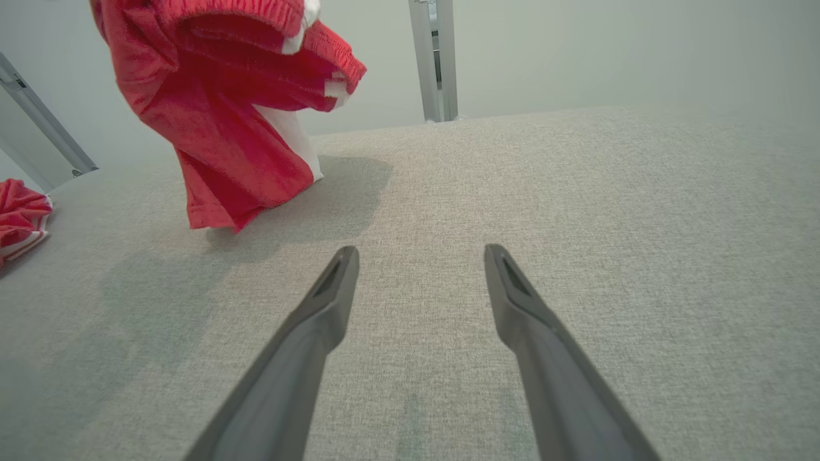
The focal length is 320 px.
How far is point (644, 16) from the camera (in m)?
0.549
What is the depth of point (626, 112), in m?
0.364
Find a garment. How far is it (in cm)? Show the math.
Position in the image: (218, 58)
Edges: (147, 124), (329, 30)
Size in the image = √((329 - 147)² + (124 - 30)²) = 205 px
True size ≈ 13.9 cm
Distance = focal length × true size / size in the image = 320 × 13.9 / 205 = 21.7 cm
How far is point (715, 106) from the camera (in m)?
0.351
